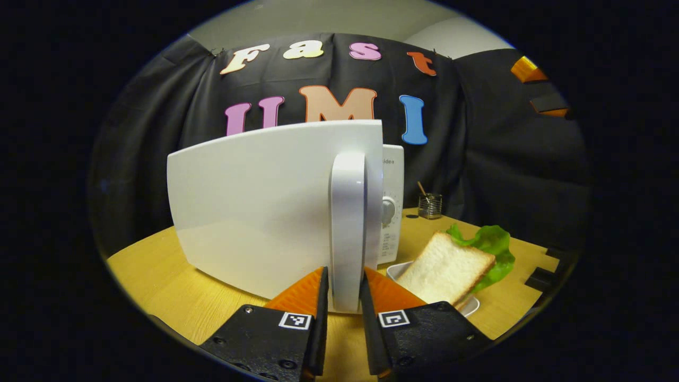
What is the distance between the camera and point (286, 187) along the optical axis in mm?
126

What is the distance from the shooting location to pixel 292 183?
0.411ft

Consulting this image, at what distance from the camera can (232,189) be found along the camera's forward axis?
0.133 meters

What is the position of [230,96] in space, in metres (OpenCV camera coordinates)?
(-0.569, -0.575, 0.609)

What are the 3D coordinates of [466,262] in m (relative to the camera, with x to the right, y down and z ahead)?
(0.138, 0.086, 0.132)

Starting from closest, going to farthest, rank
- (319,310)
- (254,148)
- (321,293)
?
(319,310) < (321,293) < (254,148)

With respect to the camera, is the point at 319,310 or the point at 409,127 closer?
the point at 319,310

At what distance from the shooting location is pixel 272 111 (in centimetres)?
63.9

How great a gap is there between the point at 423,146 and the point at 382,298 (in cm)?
84.8

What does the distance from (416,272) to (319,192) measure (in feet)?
0.533

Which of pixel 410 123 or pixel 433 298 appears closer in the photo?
pixel 433 298

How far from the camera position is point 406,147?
2.412 feet

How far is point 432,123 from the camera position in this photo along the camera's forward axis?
73.5 centimetres

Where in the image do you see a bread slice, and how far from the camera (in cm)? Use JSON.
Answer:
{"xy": [445, 267], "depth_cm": 14.8}

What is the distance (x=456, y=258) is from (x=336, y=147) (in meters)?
0.183

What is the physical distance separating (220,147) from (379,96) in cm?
79.6

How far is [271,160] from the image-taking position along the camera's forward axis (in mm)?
124

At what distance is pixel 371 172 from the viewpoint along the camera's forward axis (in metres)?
0.116
